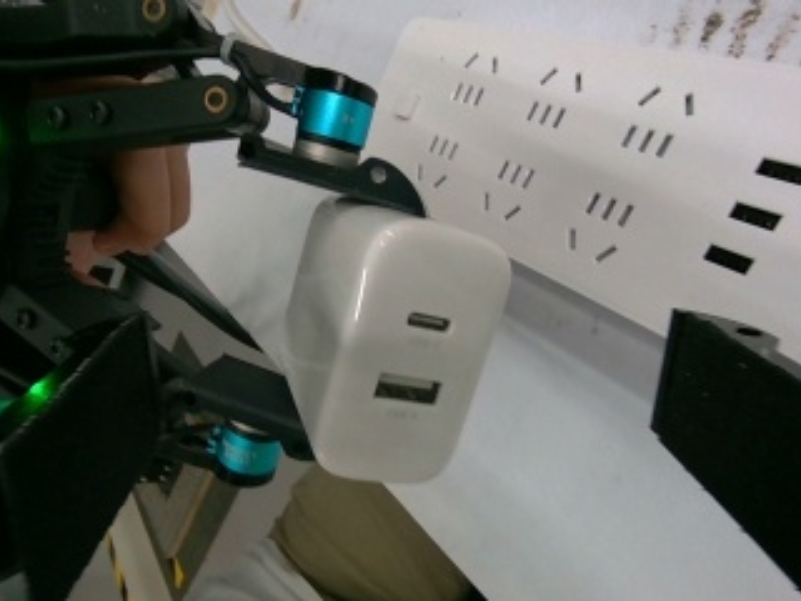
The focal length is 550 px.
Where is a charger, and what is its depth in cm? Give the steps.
Position in the image: (394, 339)
Edges: (345, 477), (420, 219)
Apparent size = √((420 − 345)² + (477 − 219)²) = 269 px
Real size ≈ 3.8 cm
Depth = focal length × real size ÷ apparent size = 550 × 3.8 ÷ 269 = 7.8 cm
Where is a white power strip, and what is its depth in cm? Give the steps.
Position in the image: (617, 161)
Edges: (609, 305), (643, 47)
Apparent size = √((643 − 609)² + (305 − 47)²) = 260 px
Real size ≈ 9.1 cm
Depth = focal length × real size ÷ apparent size = 550 × 9.1 ÷ 260 = 19.2 cm
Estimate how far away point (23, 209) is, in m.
0.108
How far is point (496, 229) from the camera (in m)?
0.220
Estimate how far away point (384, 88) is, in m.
0.280
